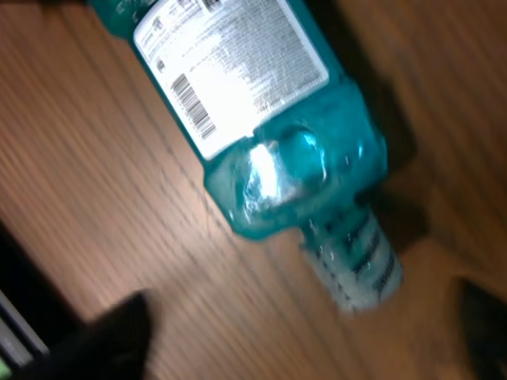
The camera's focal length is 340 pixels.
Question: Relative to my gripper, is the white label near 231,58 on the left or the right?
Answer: left

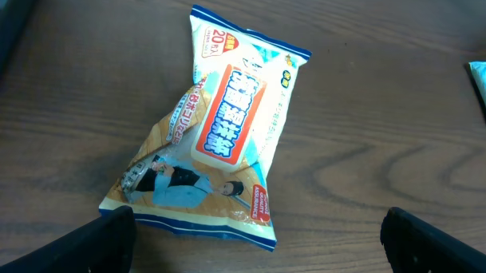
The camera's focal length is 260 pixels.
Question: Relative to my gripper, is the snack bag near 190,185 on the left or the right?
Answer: left

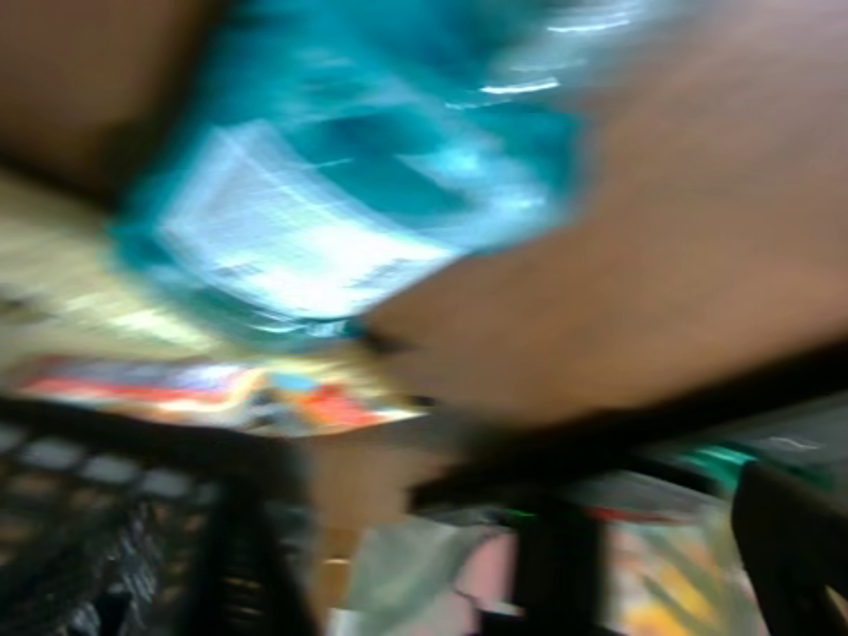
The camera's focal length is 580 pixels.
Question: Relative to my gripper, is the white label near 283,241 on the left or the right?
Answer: left

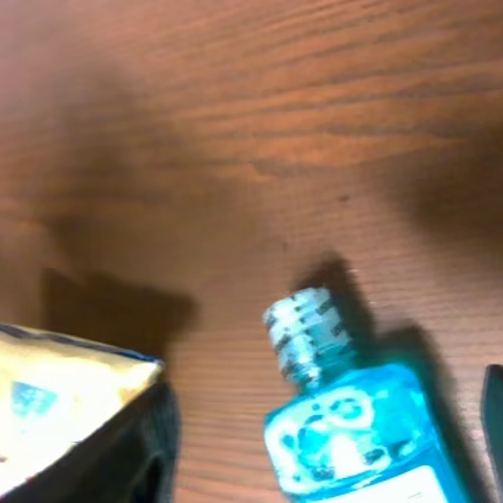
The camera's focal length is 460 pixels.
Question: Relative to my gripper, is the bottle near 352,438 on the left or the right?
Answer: right

